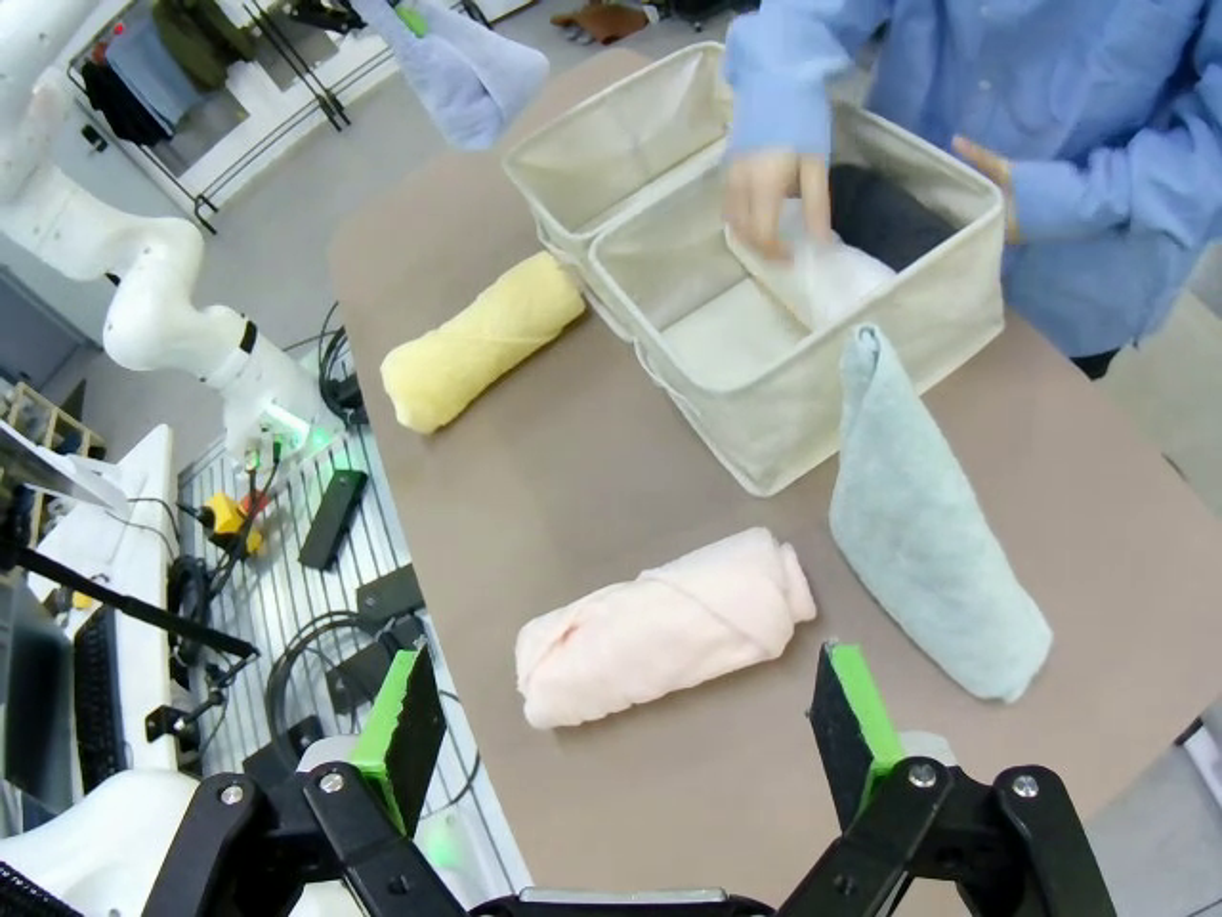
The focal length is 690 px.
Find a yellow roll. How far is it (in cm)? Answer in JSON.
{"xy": [434, 373], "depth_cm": 67.1}
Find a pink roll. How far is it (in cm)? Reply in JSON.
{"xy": [707, 616], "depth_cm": 44.4}
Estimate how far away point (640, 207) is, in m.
0.56
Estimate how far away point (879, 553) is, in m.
0.43
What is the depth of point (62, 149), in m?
2.80
